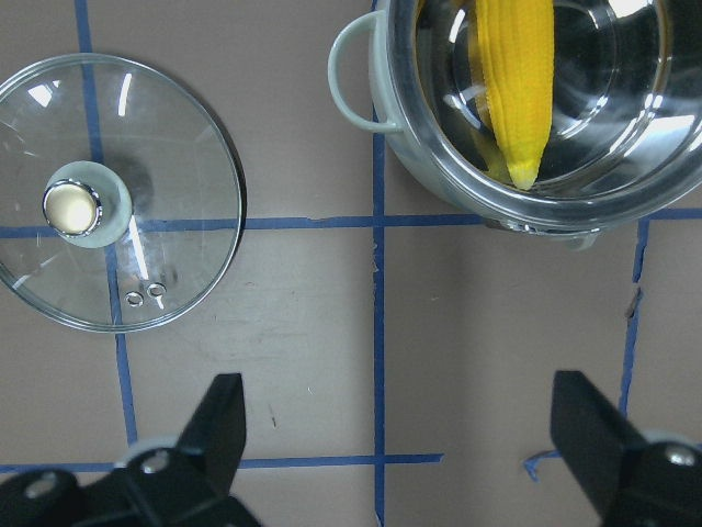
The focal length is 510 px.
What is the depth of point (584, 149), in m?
0.396
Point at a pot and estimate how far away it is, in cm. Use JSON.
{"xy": [385, 129], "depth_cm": 32.1}
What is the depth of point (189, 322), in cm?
47.5
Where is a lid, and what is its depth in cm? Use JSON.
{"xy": [115, 210], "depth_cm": 40.7}
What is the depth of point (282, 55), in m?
0.427
